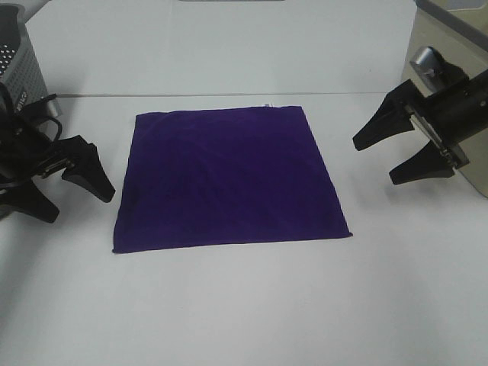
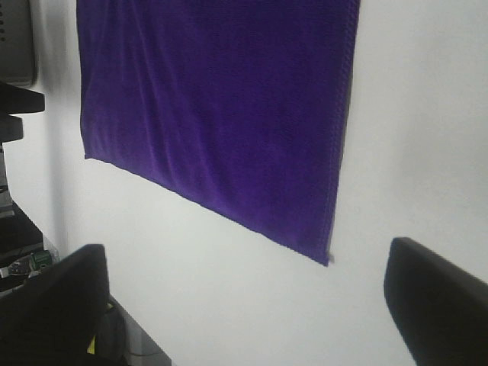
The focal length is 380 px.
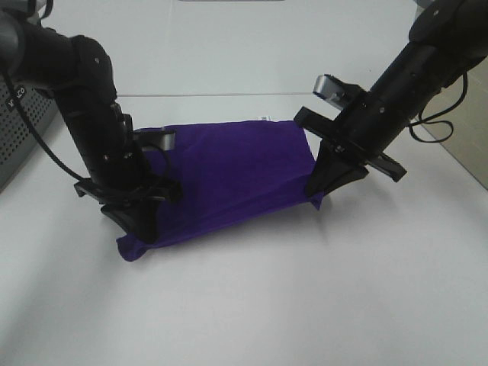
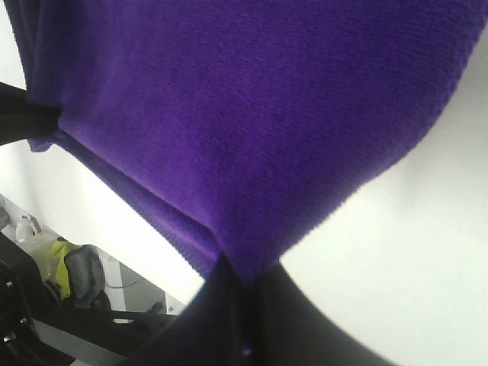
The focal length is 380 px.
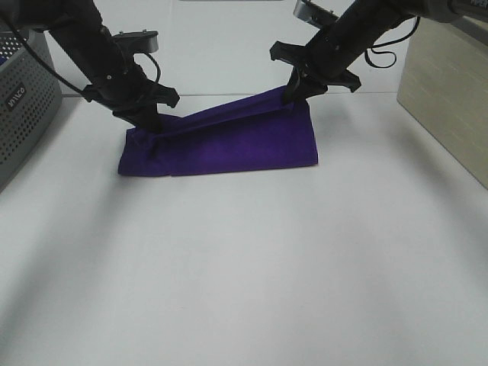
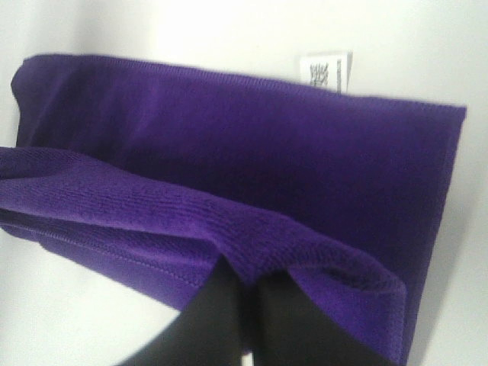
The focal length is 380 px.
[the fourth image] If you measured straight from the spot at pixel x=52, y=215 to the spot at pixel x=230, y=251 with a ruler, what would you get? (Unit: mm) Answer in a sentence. The segment joining the spot at pixel x=52, y=215 and the spot at pixel x=230, y=251 has a length of 406 millimeters.
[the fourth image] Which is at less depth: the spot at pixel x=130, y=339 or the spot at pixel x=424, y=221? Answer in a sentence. The nearer to the camera, of the spot at pixel x=130, y=339 and the spot at pixel x=424, y=221, is the spot at pixel x=424, y=221.
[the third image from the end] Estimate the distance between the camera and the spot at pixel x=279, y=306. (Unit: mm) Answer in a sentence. The spot at pixel x=279, y=306 has a depth from the camera of 80 millimeters.
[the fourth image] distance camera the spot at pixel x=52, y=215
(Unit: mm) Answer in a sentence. In camera coordinates, the spot at pixel x=52, y=215 has a depth of 447 millimeters.
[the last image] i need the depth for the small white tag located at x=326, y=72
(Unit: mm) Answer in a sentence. The small white tag located at x=326, y=72 is at a depth of 204 millimeters.
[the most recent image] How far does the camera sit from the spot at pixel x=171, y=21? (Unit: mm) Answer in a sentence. The spot at pixel x=171, y=21 sits 256 millimeters from the camera.
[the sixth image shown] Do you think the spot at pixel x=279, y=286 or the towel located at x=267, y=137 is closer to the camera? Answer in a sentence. Out of the spot at pixel x=279, y=286 and the towel located at x=267, y=137, closest to the camera is the spot at pixel x=279, y=286.
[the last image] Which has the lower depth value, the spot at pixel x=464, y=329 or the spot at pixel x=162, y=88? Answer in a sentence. Of the spot at pixel x=464, y=329 and the spot at pixel x=162, y=88, the shallower in depth is the spot at pixel x=464, y=329.
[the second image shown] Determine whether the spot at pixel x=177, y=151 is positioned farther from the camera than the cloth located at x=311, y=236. Yes.
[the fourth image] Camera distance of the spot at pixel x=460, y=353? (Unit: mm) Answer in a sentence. Along the camera's viewing axis, the spot at pixel x=460, y=353 is 199 millimeters out.
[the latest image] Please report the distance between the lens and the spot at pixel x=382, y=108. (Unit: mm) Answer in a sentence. The camera is separated from the spot at pixel x=382, y=108 by 191 millimeters.
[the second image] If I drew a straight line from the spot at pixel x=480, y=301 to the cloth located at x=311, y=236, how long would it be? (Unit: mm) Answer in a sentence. The vector from the spot at pixel x=480, y=301 to the cloth located at x=311, y=236 has a length of 138 millimeters.
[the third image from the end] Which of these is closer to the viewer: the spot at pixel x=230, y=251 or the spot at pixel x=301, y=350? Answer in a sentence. For the spot at pixel x=230, y=251 versus the spot at pixel x=301, y=350, closer to the camera is the spot at pixel x=301, y=350.
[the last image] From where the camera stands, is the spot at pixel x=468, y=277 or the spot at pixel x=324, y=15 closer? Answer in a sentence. Depth-wise, of the spot at pixel x=468, y=277 and the spot at pixel x=324, y=15, the nearer is the spot at pixel x=468, y=277.
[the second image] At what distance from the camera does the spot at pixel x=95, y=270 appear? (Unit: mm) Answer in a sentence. The depth of the spot at pixel x=95, y=270 is 110 millimeters.
